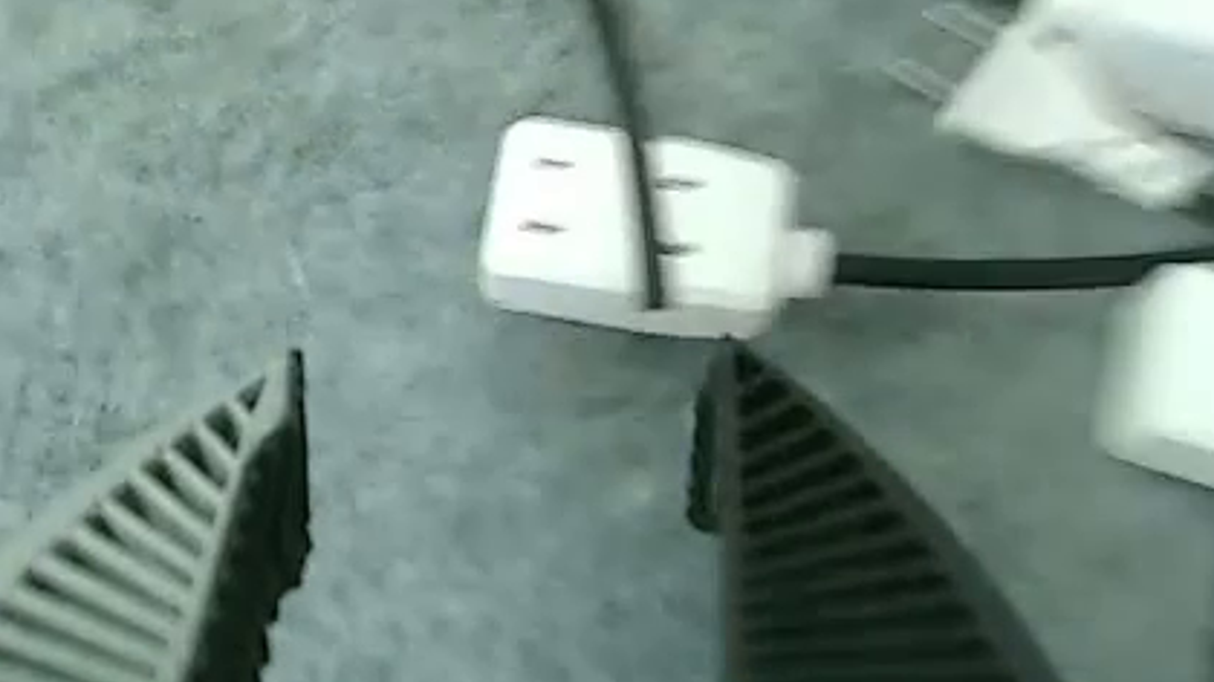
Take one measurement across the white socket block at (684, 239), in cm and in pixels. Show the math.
Actual size ≈ 5.8 cm
Endpoints: (490, 207), (827, 263)
Size in pixels = √((827 - 490)² + (263 - 207)²) = 342 px
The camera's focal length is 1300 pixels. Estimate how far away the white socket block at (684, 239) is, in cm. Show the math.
Depth = focal length × actual size / size in pixels = 1300 × 5.8 / 342 = 22.0 cm
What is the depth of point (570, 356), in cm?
23.3
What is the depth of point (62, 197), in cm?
24.8
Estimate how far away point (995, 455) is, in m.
0.225
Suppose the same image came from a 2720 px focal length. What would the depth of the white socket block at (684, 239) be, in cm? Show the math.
Depth = focal length × actual size / size in pixels = 2720 × 5.8 / 342 = 46.1 cm
